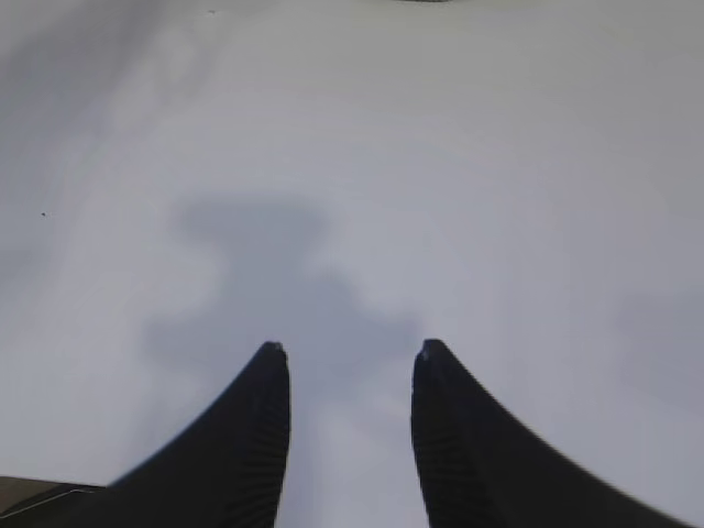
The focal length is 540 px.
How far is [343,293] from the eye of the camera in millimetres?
354

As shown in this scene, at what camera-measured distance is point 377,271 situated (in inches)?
14.13

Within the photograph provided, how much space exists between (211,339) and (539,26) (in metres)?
0.34

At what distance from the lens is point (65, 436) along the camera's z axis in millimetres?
322

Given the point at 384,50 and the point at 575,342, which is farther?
the point at 384,50

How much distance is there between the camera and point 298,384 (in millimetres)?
334

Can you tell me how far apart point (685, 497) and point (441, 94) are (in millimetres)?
304

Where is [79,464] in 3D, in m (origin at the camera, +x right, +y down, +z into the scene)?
(-0.160, 0.130, 0.318)

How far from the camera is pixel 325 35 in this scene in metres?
0.42

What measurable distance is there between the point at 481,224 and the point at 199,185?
0.20 metres

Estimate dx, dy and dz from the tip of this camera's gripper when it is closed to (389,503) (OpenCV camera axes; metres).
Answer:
(0.022, 0.125, 0.193)

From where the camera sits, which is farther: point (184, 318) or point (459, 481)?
point (184, 318)

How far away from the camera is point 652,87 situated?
0.41 metres

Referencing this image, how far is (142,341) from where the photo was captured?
0.34 meters

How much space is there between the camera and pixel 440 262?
0.36 m

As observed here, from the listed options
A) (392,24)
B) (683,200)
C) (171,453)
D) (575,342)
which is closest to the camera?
(171,453)

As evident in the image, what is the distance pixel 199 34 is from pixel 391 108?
159mm

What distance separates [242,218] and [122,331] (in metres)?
0.10

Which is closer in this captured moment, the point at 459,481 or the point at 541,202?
the point at 459,481

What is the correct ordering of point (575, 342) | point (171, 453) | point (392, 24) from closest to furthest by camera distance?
point (171, 453) < point (575, 342) < point (392, 24)

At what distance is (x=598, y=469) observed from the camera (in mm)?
322

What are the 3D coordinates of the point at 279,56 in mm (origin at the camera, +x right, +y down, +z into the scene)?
(-56, -142, 414)

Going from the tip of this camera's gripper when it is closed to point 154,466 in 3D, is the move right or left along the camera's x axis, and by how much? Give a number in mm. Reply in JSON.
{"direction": "left", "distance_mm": 25}

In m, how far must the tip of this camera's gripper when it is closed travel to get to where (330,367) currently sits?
0.22

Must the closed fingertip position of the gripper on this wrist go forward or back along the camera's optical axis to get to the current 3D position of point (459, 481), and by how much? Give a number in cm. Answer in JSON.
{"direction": "back", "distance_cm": 4.0}

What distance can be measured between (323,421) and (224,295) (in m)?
0.10

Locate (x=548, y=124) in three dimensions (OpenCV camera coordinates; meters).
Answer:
(0.143, -0.087, 0.399)
